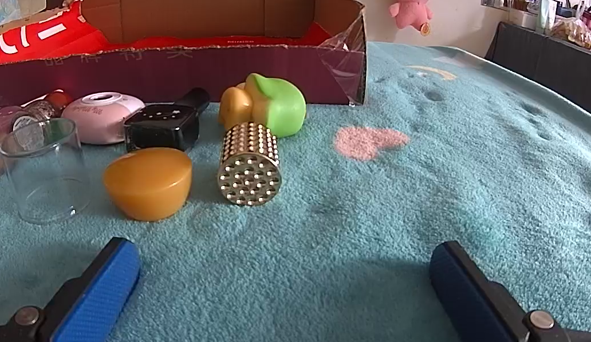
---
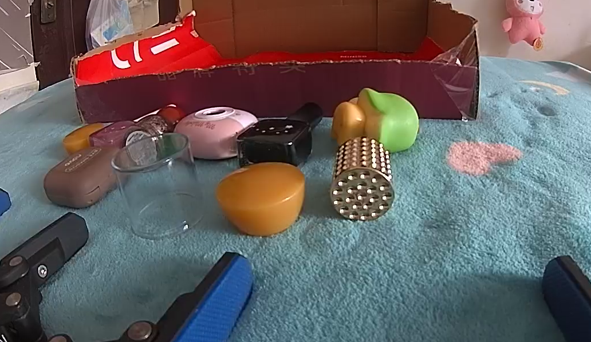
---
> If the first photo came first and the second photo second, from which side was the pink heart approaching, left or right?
left
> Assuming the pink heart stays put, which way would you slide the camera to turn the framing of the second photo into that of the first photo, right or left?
right
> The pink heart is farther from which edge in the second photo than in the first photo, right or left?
left
